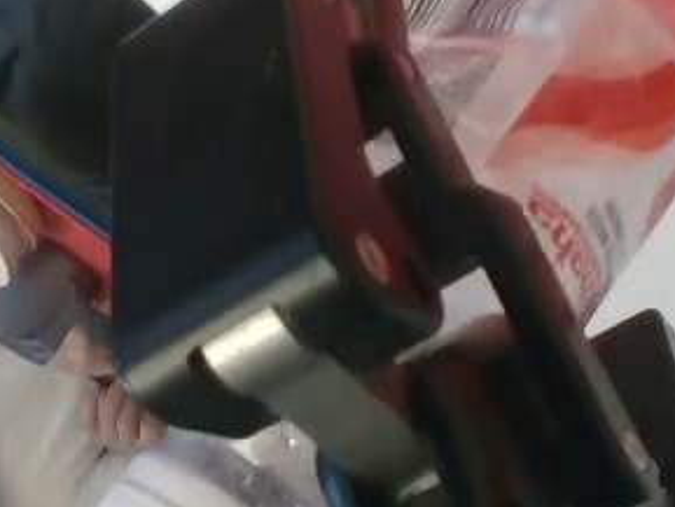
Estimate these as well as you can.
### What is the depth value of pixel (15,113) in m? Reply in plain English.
It's 1.69 metres away.

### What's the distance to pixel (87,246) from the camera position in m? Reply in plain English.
Approximately 1.32 metres.

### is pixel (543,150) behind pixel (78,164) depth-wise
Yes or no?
no

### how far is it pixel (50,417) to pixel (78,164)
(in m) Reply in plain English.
Approximately 0.44 metres.

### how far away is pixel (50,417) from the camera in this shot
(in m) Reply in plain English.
1.97 metres, roughly.

